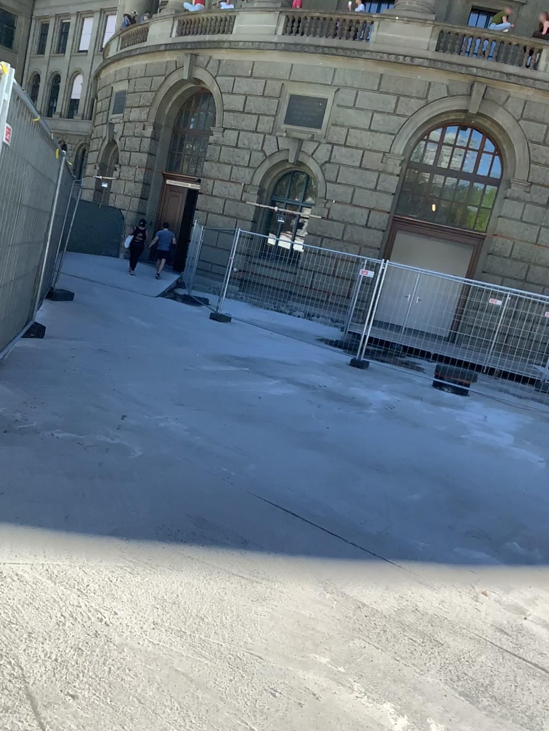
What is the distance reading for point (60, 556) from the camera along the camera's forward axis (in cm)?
248

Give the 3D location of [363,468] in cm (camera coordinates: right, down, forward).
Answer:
(68, 82, 478)

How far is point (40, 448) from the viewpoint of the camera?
3.56 metres

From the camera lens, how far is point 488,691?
2.32 metres

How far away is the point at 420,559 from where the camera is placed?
3344 mm

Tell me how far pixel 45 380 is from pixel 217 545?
2609 millimetres

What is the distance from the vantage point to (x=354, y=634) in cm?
247

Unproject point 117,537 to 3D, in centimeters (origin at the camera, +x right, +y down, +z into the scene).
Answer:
(-71, 78, 276)

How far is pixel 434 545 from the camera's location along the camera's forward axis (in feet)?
11.7

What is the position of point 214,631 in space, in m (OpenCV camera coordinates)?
(-0.23, 0.99, 2.26)

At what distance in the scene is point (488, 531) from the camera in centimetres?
403

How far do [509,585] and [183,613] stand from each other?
1867mm

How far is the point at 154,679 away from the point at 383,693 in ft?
2.66

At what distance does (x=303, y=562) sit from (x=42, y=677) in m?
1.41

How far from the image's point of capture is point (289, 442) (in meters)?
4.98

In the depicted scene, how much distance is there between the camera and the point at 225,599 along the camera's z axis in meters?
2.49

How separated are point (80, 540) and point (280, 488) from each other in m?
1.53
